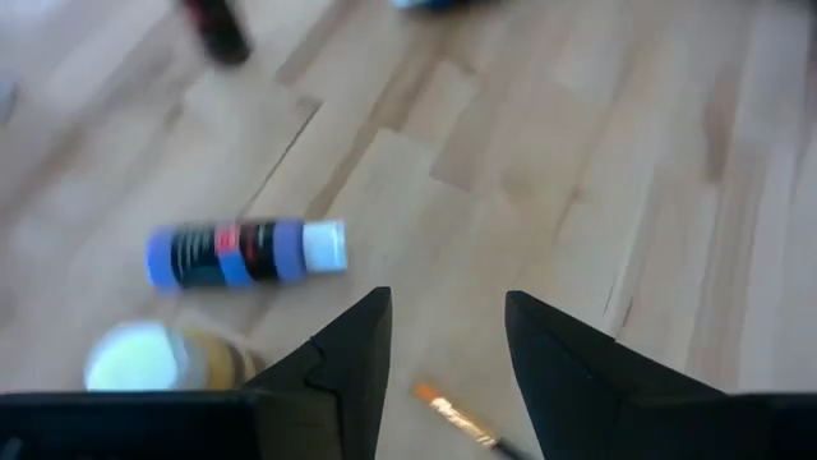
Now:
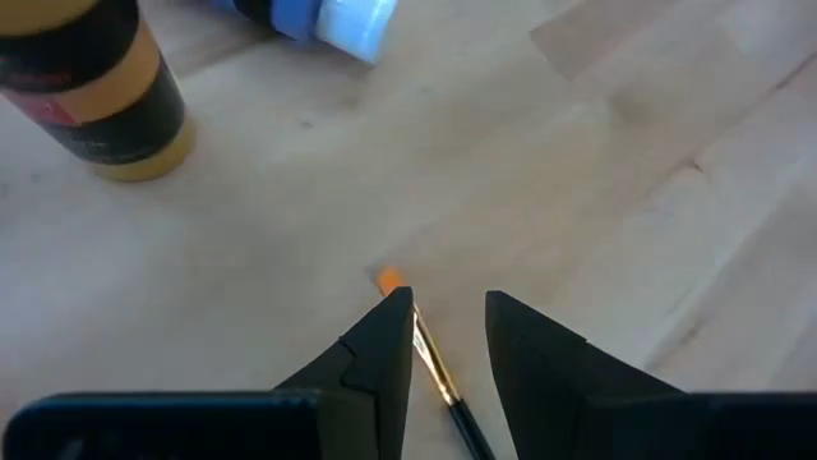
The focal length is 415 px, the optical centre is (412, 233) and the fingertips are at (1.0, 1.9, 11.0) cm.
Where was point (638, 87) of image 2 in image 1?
[515, 163]
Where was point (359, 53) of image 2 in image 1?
[335, 266]
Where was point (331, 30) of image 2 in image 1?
[313, 262]
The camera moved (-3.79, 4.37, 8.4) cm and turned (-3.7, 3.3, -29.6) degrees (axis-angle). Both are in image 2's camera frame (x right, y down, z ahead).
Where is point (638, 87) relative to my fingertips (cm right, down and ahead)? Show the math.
In image 1: (515, 163)
Lens distortion: small
Corrected for the turn = (515, 163) rotated by (3.7, -3.3, 29.6) degrees = (519, 192)
Parallax in x = 519 − 638 = -119 px
Pixels from centre = 519 − 412 = 107 px
Depth = (focal length × move right − pixels from centre × move ahead) / parallax = (415 × (-3.79) − 107 × 8.4) / (-119) = (-1572.85 − 898.8) / (-119) = -2471.65 / (-119) = 20.8 cm
Right of the camera ≈ 11.5 cm
Down from the camera ≈ -7.4 cm
Offset = (right, down, depth) − fingertips = (11.5, -7.4, 20.8) − (1.0, 1.9, 11.0) = (10.5, -9.3, 9.8) cm
Would the fingertips close on that exact spot? no
